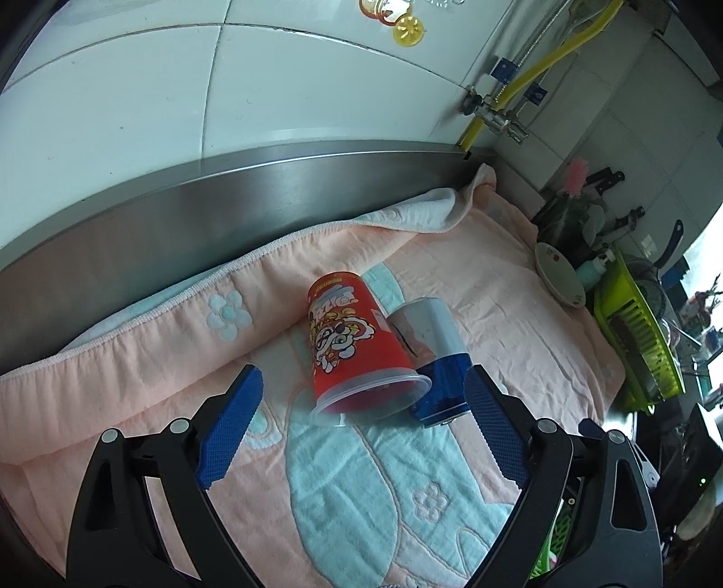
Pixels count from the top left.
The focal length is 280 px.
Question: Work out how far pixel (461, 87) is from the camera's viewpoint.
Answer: about 302 mm

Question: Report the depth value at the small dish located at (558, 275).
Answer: about 540 mm

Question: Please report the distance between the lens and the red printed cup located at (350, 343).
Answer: about 184 mm

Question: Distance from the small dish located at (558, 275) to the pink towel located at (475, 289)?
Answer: about 333 mm

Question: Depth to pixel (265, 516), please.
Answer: about 146 mm

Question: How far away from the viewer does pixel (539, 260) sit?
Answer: about 512 mm

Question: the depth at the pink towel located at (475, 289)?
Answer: about 387 mm

